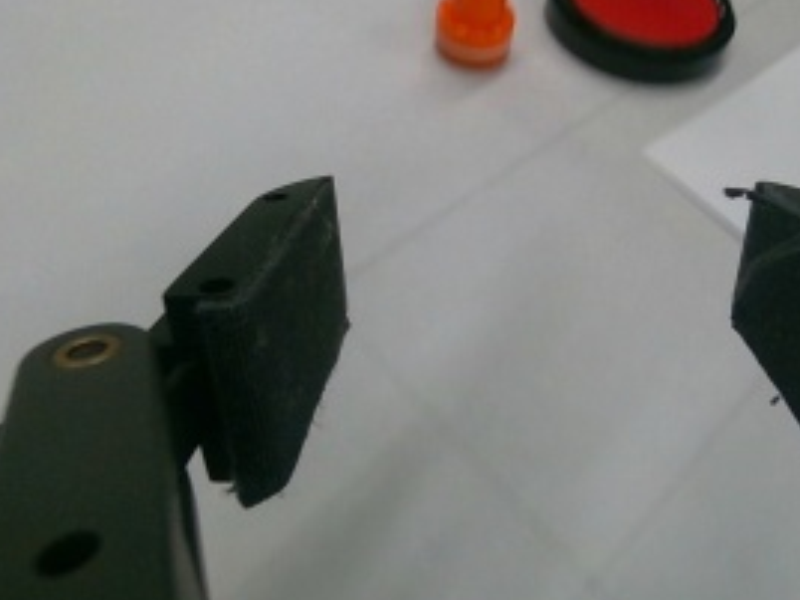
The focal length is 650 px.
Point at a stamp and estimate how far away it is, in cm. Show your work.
Location: (476, 1)
Edge pixels: (440, 0), (508, 0)
Size in the image = 508 - 440 = 68 px
Physical size: about 2.2 cm
Distance = focal length * physical size / size in the image = 650 * 2.2 / 68 = 21.0 cm
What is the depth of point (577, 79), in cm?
22.0
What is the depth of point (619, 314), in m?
0.171
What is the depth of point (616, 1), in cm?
22.7
